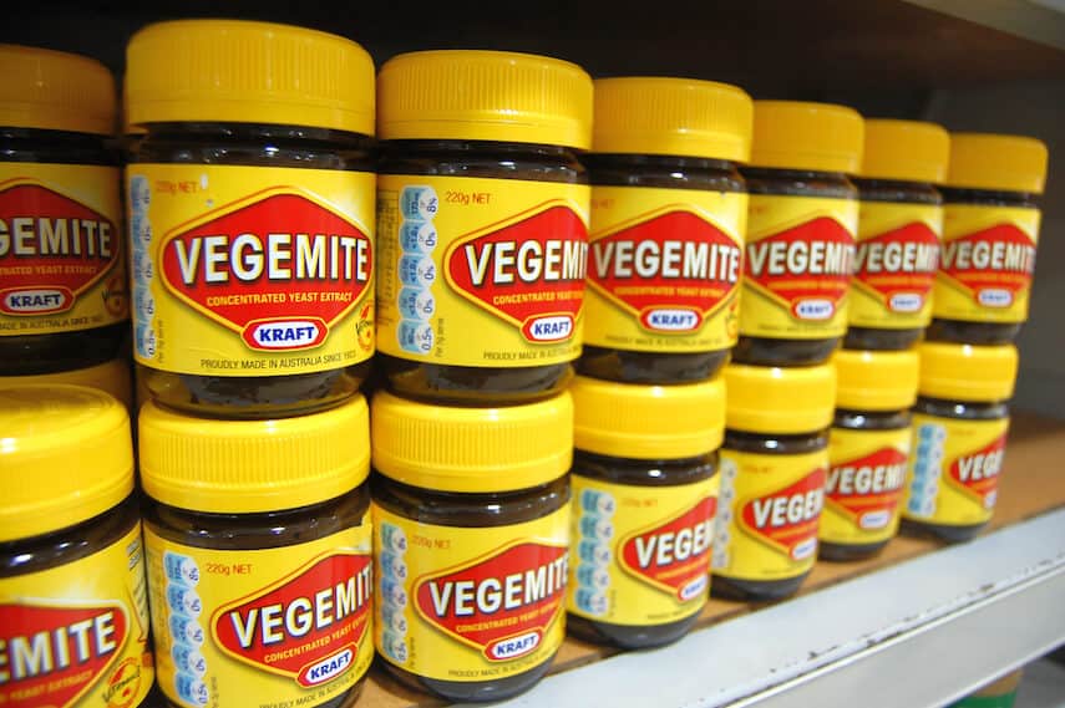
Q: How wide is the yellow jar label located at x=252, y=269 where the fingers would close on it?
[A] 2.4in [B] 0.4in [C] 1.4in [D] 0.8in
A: [A]
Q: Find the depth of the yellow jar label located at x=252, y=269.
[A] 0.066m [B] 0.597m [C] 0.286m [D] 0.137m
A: [C]
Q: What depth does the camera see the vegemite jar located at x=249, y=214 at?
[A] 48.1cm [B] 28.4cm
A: [B]
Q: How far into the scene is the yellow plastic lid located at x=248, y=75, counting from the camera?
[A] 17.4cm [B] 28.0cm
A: [B]
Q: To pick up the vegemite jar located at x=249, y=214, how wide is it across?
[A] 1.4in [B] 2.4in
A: [B]
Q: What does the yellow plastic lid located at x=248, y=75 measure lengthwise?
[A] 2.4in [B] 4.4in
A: [A]
